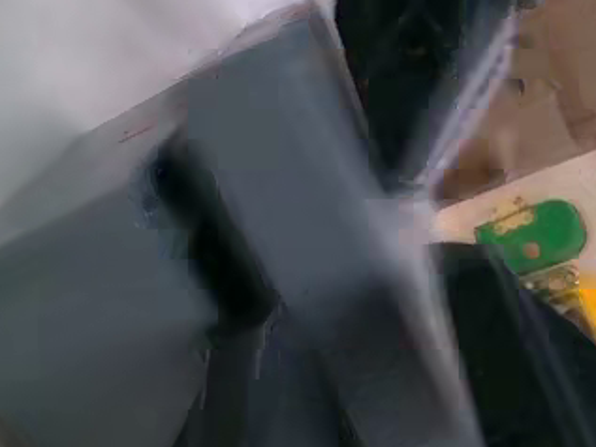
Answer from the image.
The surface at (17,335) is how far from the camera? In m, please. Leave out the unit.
0.089
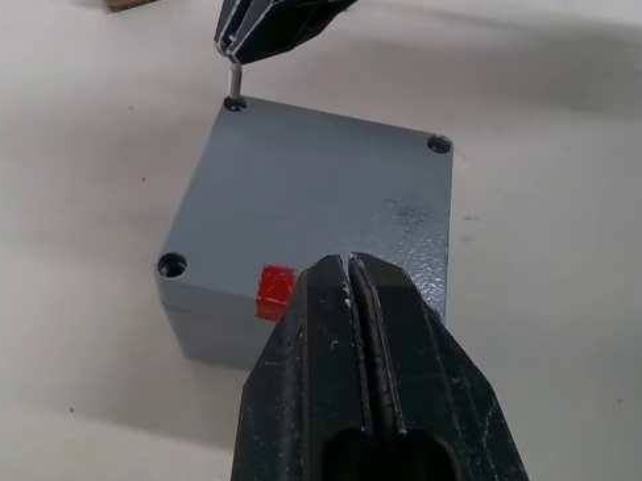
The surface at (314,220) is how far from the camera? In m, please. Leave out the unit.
0.141
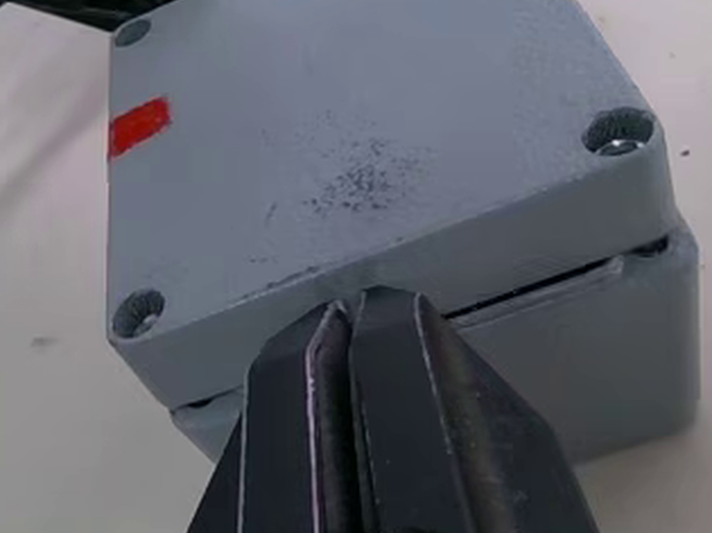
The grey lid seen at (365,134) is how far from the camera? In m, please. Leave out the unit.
0.114
